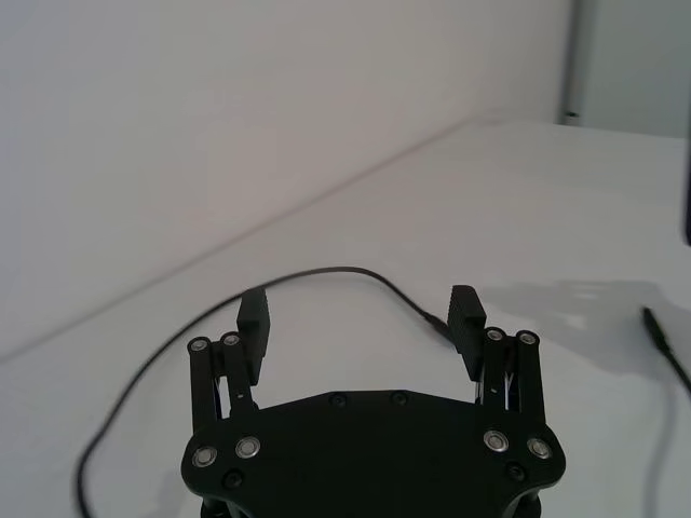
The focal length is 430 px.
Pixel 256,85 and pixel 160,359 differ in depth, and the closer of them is pixel 160,359.
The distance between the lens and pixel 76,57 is 328 mm.
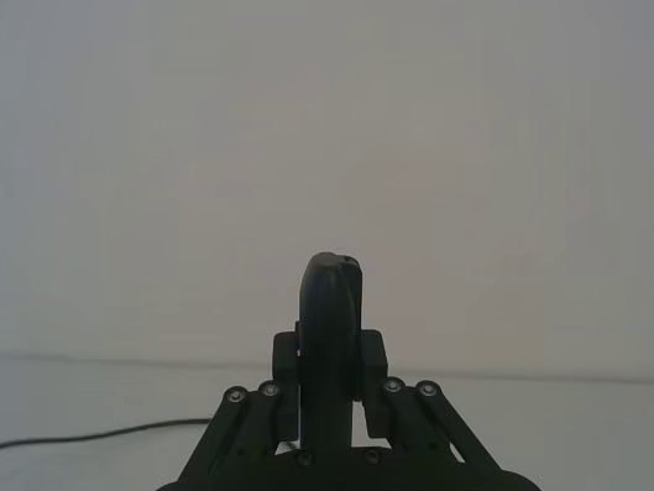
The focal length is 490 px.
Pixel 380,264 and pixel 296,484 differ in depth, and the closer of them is pixel 296,484.
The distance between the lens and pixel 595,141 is 386 mm.
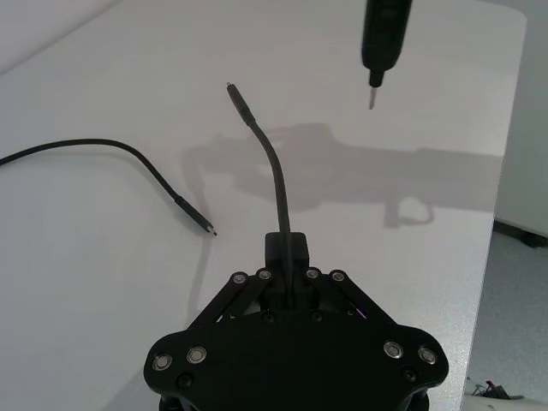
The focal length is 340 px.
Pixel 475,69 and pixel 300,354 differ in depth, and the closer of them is pixel 300,354.
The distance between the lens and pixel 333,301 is 138 mm.
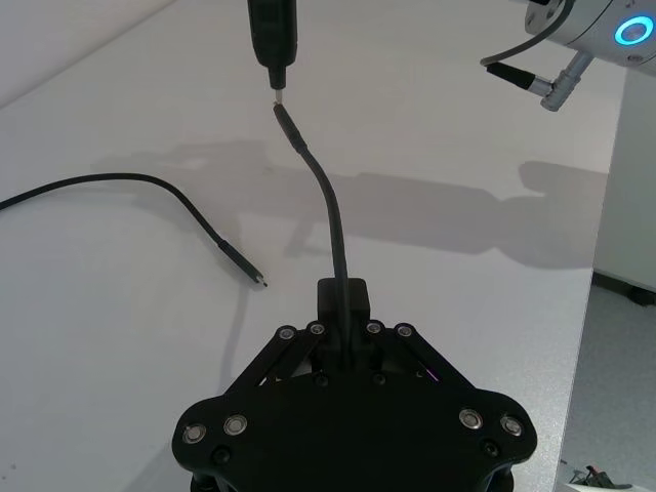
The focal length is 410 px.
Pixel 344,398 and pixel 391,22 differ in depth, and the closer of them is pixel 344,398.
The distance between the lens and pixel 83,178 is 320 mm.
